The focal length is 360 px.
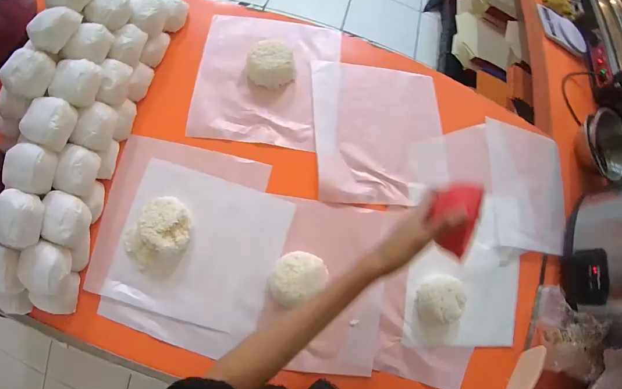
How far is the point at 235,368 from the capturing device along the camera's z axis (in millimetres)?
327

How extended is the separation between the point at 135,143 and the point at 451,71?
1.591m

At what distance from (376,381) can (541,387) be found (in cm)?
37.4

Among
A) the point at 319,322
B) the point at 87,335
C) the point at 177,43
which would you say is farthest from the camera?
the point at 177,43

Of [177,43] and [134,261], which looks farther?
[177,43]

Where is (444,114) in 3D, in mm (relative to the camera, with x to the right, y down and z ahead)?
(262, -161, 658)

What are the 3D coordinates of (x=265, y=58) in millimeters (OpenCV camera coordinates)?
(-68, -225, 557)

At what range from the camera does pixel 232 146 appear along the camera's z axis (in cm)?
56.9

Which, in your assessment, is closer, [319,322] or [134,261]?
[319,322]

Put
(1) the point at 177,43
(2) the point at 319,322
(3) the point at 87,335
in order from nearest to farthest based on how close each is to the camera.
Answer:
(2) the point at 319,322 < (3) the point at 87,335 < (1) the point at 177,43

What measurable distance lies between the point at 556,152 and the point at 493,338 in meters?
0.480

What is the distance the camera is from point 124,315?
0.472 m

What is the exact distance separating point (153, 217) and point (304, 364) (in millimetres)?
316

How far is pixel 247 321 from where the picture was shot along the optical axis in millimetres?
517

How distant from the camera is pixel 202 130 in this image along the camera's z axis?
56.3 centimetres

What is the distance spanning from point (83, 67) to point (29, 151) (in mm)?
142

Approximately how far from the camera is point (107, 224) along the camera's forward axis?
50.4 cm

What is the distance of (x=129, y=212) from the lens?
515 millimetres

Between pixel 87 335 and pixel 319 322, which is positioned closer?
pixel 319 322

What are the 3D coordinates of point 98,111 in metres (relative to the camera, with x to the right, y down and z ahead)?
(-0.296, -0.130, 0.438)

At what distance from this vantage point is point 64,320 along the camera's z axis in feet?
1.472

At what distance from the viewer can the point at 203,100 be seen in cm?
57.3

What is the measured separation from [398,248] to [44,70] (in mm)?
517
